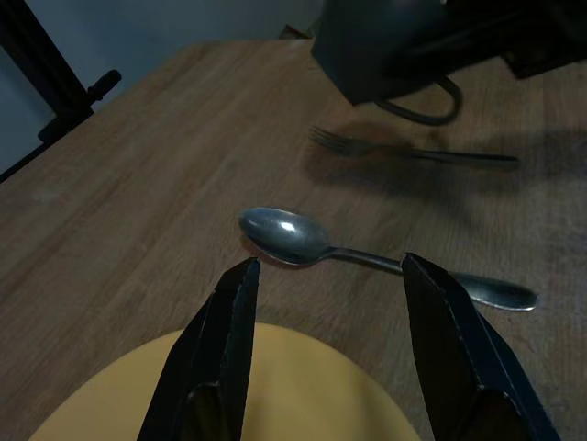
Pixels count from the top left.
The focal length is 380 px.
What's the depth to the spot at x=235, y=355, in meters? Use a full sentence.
The distance between the lens and the spot at x=235, y=355 is 0.079 m.

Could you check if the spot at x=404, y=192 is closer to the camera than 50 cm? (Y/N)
Y.

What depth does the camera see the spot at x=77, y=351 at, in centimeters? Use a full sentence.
Seen from the camera, the spot at x=77, y=351 lies at a depth of 23.7 cm.

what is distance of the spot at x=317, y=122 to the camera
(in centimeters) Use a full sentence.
The z-distance from the camera to the spot at x=317, y=122 is 37.8 cm.

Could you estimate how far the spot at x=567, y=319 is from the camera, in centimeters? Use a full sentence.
Measured from the camera, the spot at x=567, y=319 is 20.2 cm away.

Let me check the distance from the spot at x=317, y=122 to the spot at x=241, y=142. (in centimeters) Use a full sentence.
As the crow flies, the spot at x=317, y=122 to the spot at x=241, y=142 is 7.9 cm.

